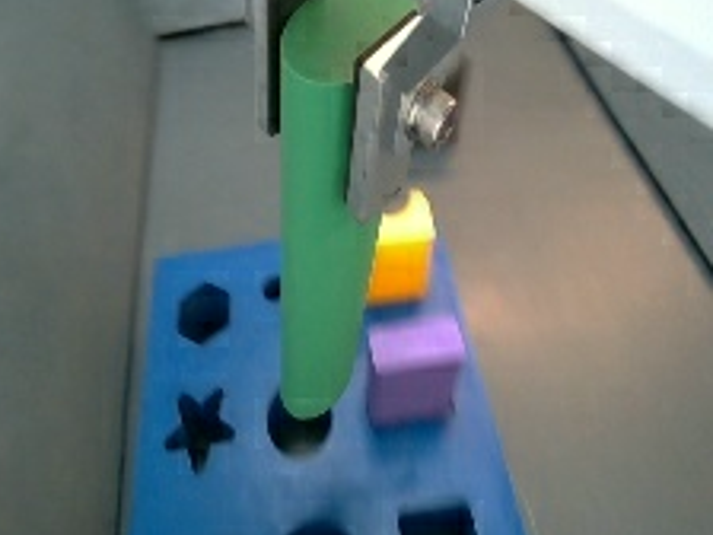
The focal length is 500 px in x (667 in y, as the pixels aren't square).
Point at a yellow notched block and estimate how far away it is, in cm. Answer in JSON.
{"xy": [402, 262], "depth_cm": 34.4}
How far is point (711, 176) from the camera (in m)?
0.435
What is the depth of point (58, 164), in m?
0.440
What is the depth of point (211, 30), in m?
0.663
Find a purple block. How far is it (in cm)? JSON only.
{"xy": [415, 361], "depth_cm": 28.4}
